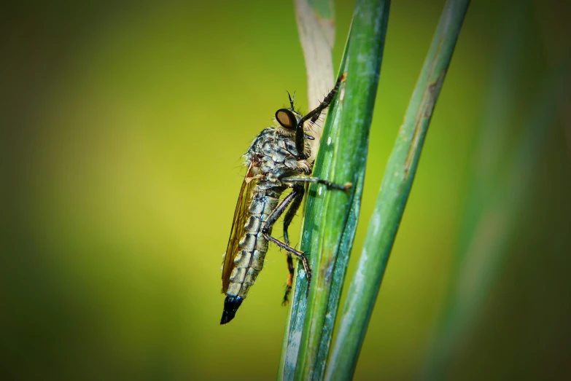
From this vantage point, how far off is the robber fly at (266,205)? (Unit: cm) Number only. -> 3.6
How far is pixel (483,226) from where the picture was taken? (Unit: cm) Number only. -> 3.0
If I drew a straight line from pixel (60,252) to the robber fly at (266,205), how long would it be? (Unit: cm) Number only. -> 2.4
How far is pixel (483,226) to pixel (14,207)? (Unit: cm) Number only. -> 4.8
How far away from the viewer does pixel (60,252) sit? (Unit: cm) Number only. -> 4.4
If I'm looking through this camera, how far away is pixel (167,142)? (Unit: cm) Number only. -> 4.5
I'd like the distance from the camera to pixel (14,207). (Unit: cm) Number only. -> 4.6
